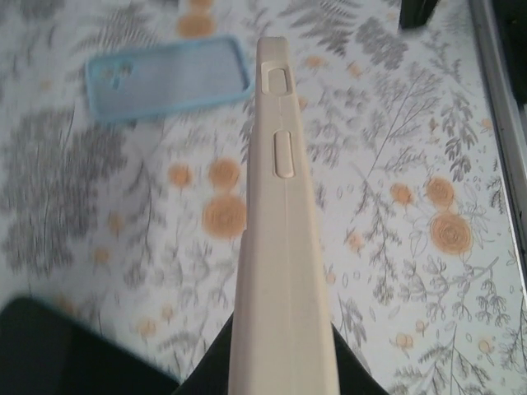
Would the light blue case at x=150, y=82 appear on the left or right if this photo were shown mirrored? Right
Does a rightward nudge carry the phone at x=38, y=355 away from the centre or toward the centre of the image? Toward the centre
